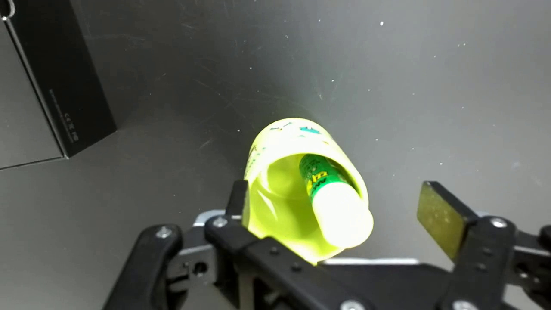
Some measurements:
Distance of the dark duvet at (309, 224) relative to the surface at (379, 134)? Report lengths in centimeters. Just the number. dark duvet not found
Can the camera see the cup right now? yes
Can you tell how far the surface at (311, 88) is from the camera? Report lengths in centimeters. Just the number. 28.0
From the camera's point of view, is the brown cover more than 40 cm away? no brown cover in view
